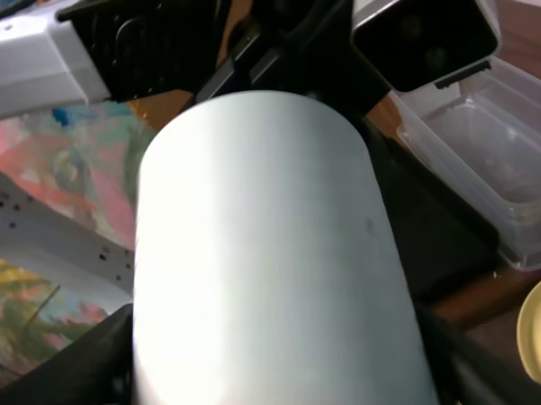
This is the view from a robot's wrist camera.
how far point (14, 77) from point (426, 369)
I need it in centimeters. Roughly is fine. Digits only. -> 27
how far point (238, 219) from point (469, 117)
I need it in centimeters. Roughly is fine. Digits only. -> 61
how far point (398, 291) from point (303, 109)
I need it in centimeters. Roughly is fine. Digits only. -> 5
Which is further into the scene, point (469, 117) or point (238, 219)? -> point (469, 117)
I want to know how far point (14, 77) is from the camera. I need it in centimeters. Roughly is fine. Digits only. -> 22
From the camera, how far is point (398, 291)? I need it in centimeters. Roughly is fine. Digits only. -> 8
